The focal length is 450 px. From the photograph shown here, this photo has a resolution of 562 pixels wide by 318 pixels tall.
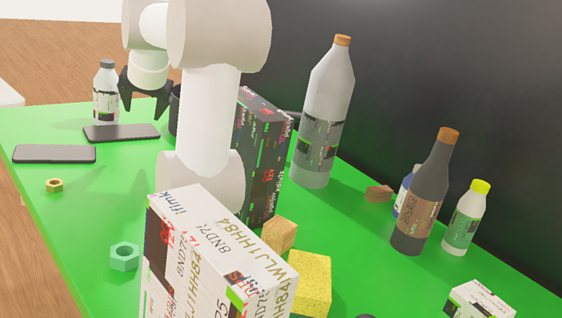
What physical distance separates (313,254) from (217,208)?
0.913ft

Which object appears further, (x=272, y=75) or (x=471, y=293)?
(x=272, y=75)

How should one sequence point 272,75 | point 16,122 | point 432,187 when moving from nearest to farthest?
point 432,187, point 16,122, point 272,75

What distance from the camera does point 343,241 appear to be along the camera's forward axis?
0.80 m

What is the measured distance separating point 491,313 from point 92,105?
38.01 inches

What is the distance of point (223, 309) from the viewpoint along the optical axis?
1.218ft

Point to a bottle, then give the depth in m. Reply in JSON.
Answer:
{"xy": [466, 218], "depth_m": 0.797}

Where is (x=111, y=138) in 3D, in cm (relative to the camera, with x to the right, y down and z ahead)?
(-36.3, -4.5, 96.7)

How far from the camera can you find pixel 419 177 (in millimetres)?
752

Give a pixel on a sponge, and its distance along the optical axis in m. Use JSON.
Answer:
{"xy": [311, 284], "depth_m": 0.624}

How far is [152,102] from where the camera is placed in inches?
47.62

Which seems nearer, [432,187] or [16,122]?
[432,187]

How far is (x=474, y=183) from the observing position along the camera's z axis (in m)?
0.78

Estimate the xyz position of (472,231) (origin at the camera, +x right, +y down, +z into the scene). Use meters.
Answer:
(0.340, 0.129, 0.807)

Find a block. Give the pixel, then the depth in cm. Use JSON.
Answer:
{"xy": [279, 234], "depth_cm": 71.9}

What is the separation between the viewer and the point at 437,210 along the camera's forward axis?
2.508 feet

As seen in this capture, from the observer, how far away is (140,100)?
1207mm

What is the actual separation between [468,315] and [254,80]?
0.92m

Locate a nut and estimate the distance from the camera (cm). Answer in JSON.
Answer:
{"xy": [124, 256], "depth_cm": 63.3}

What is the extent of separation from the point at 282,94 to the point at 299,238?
1.931ft

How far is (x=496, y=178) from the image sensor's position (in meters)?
0.85
